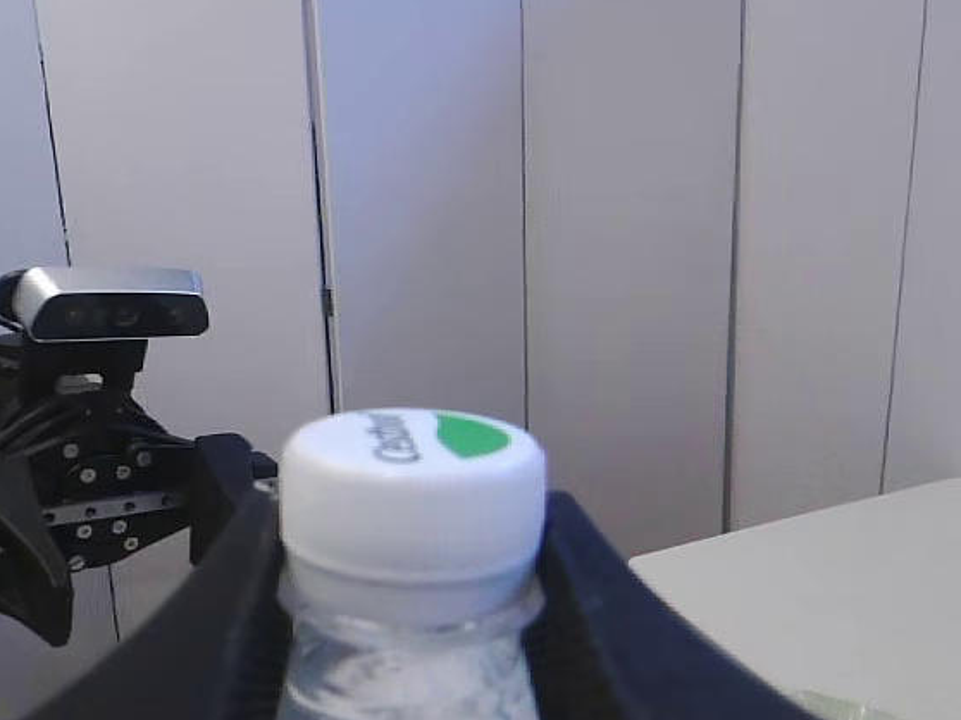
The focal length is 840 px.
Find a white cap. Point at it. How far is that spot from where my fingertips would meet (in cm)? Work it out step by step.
Where the fingertips would meet: at (405, 511), depth: about 12.1 cm
White cap: at (412, 522), depth: about 8.9 cm
Forward = object depth - fingertip depth = 8.9 - 12.1 = -3.2 cm
Right of the fingertips: about 0.1 cm
Down from the fingertips: about -0.6 cm
Total distance = sqrt(forward^2 + right^2 + down^2) = sqrt((-3.2)^2 + 0.1^2 + (-0.6)^2) = 3.3 cm
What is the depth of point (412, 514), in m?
0.09
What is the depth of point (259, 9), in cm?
127.7
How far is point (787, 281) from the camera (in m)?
1.55
